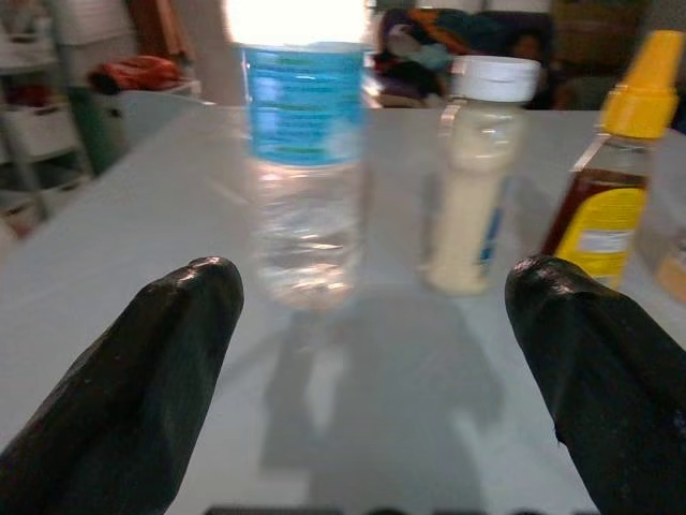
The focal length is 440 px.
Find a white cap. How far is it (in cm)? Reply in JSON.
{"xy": [482, 77], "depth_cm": 21.8}
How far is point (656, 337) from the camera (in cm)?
6.6
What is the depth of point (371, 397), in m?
0.210
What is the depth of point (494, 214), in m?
0.246
